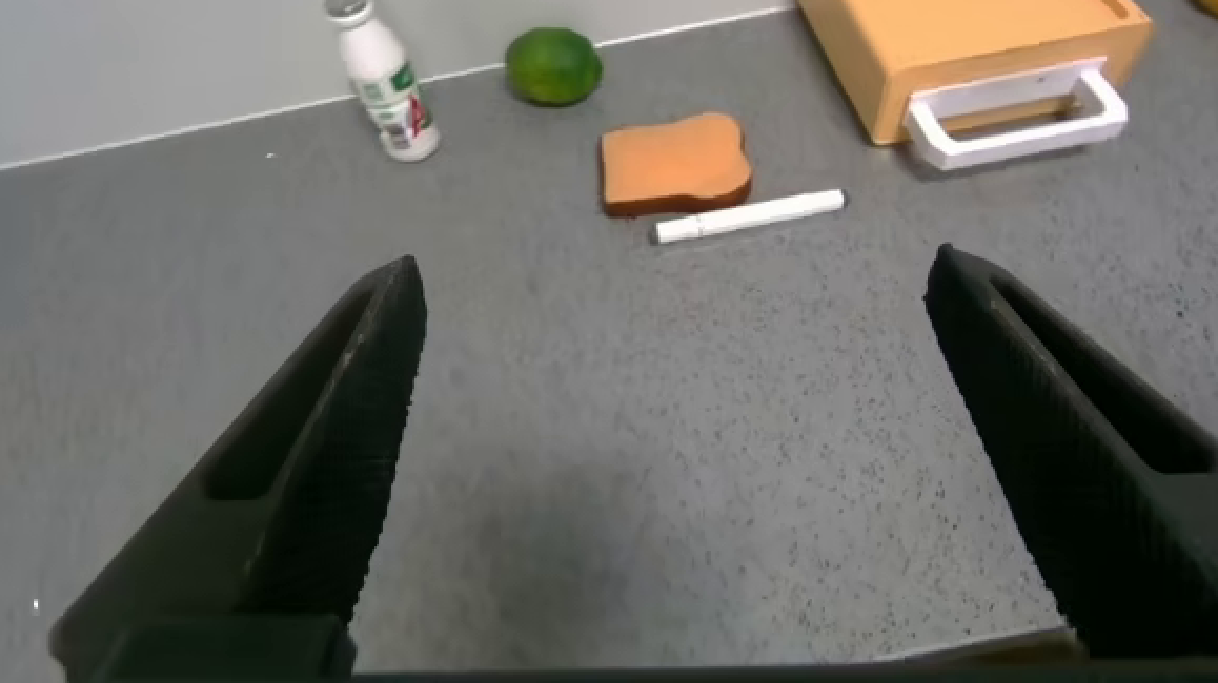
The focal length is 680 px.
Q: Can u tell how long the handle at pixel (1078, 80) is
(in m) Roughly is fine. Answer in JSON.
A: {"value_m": 0.15}
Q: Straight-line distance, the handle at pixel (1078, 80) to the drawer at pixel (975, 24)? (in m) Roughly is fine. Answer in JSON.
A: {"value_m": 0.09}
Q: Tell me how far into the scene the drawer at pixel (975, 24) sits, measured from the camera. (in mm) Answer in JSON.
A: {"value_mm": 510}
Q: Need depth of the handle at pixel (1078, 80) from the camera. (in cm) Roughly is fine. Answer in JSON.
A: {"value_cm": 51}
